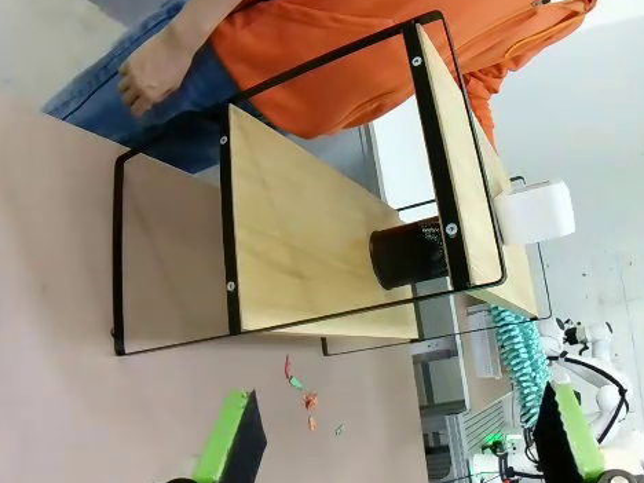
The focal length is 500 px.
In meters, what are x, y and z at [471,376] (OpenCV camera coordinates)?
(0.602, 0.546, 1.896)

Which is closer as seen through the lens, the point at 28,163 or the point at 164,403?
the point at 28,163

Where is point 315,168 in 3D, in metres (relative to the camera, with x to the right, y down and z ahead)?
(-0.007, -0.082, 0.554)

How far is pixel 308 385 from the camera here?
2.394 feet

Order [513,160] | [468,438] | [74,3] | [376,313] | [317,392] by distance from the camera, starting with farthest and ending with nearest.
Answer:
[513,160]
[468,438]
[74,3]
[317,392]
[376,313]

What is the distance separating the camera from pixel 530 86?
2546mm

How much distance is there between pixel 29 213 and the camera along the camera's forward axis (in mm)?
399

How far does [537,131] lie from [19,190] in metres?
3.077

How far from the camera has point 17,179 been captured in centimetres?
39.2

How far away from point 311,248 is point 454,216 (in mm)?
227

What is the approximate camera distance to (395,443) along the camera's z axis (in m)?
0.929

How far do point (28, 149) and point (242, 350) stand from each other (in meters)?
0.359

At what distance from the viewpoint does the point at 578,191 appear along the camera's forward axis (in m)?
3.265

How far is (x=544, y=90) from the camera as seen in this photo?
2566 mm

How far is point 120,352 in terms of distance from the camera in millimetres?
453

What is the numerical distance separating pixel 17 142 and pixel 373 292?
438mm

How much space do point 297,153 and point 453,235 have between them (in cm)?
27.3

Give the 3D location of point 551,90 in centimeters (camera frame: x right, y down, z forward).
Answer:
(130.1, -88.4, 255.0)

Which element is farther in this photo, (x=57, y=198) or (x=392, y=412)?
(x=392, y=412)

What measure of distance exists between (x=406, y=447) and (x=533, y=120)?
2.463 metres

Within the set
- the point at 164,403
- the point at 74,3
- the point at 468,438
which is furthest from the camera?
the point at 468,438

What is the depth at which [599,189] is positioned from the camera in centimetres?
318.0
